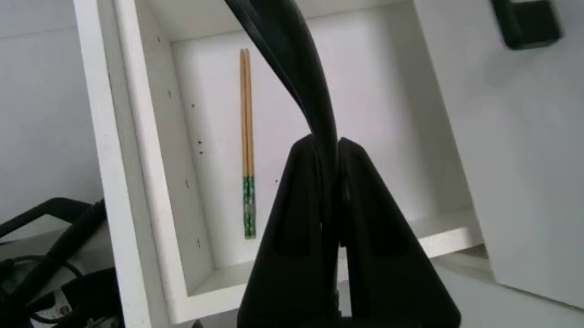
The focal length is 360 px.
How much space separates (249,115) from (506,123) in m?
0.303

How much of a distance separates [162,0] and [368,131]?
0.915 ft

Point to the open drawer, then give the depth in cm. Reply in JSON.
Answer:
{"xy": [143, 180], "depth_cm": 30.0}

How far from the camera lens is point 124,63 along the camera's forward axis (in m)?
0.313

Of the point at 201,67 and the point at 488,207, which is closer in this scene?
the point at 488,207

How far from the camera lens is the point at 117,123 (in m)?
0.277

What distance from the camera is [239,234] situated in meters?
0.435

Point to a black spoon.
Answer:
[272,28]

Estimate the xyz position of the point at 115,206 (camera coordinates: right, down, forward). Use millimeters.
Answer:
(-130, 32, 263)

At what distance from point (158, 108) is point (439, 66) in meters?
0.250

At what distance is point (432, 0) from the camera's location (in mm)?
259

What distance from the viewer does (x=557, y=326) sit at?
0.203 m

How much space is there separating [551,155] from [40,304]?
2.209 feet

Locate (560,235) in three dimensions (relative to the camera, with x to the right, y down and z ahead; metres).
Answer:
(0.145, 0.039, 0.187)

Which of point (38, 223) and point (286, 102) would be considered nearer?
point (286, 102)

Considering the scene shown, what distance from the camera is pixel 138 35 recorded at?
323mm

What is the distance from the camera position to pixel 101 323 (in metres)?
0.575

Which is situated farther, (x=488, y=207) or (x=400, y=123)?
(x=400, y=123)

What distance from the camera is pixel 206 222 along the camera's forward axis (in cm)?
43.6
